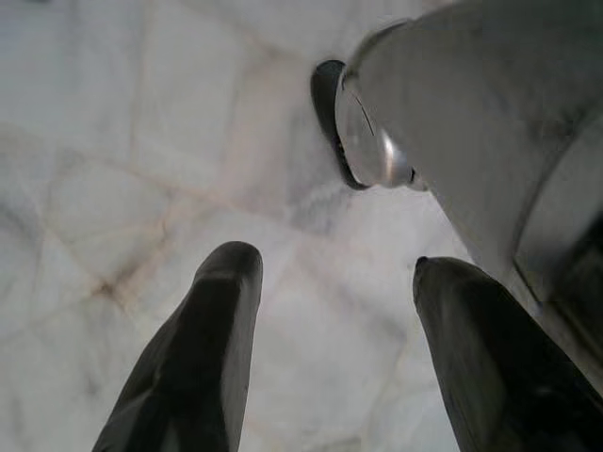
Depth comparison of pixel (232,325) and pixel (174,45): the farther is pixel (174,45).
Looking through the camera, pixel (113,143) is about 59.8 centimetres away.
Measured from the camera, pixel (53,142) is 60.2 centimetres away.
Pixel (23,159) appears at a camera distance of 61.0 centimetres.
